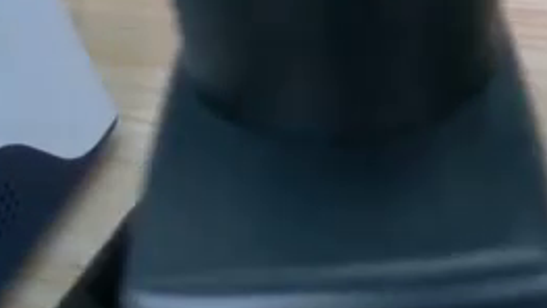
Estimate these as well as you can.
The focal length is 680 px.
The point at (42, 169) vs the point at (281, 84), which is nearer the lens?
the point at (281, 84)
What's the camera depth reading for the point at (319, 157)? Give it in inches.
2.5 inches
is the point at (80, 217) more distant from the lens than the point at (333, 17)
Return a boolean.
true
